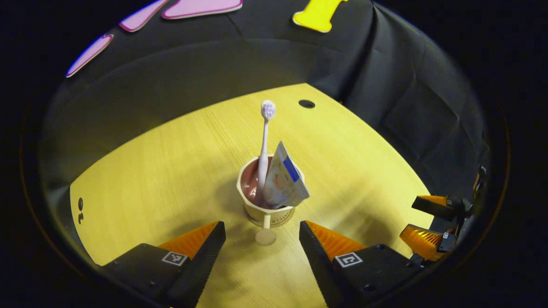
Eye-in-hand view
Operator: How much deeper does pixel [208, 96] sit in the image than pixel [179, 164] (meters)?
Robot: Close to 0.072 meters.
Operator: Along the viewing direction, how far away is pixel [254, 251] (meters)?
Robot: Pixel [254, 251] sits about 0.187 meters away.
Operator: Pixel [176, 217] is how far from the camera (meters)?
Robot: Estimated at 0.201 meters.
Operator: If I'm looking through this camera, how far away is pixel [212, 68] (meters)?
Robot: Roughly 0.265 meters.
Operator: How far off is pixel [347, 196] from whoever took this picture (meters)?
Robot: Roughly 0.268 meters from the viewpoint.
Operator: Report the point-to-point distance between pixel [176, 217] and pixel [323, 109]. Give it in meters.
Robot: Looks like 0.503 meters.
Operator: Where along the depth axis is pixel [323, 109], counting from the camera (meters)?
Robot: The depth is 0.446 meters.
